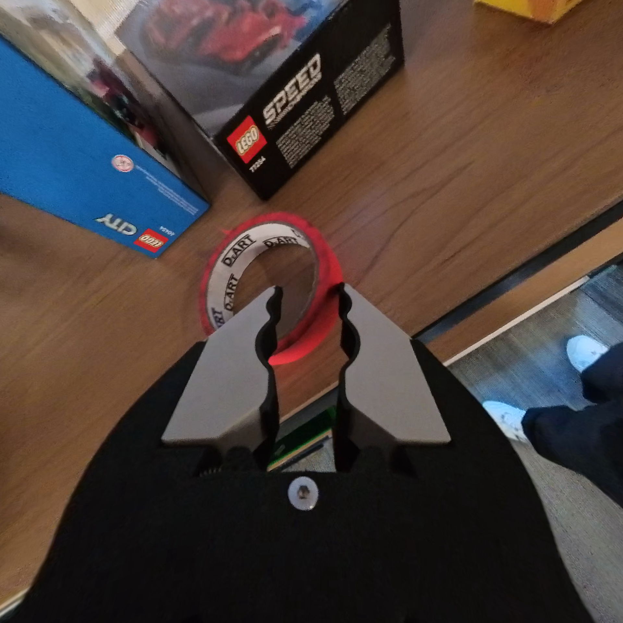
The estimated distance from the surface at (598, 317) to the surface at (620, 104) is 51in.
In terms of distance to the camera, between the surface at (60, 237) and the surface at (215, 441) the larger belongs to the surface at (60, 237).
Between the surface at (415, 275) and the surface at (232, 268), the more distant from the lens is the surface at (232, 268).
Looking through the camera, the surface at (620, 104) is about 5in away.
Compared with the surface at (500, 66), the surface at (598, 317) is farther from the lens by 33in.
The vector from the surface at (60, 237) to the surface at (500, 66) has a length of 19in.
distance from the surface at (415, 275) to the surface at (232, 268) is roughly 5in
